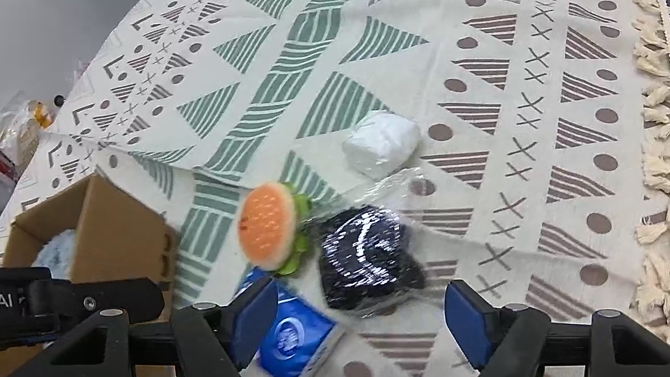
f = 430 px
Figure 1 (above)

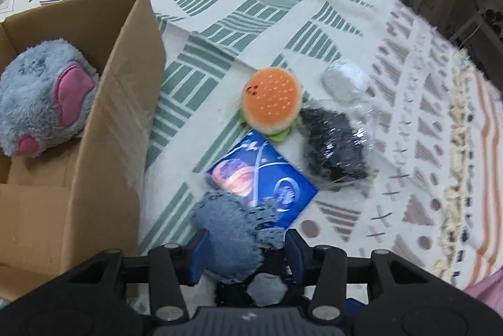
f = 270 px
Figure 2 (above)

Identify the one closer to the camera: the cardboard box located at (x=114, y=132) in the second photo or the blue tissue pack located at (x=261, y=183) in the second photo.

the cardboard box

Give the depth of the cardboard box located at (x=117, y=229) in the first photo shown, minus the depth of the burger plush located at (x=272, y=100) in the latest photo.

6.1 cm

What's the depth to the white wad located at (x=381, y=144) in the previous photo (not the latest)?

approx. 28.7 cm

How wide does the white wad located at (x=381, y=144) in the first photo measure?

approx. 5.4 cm

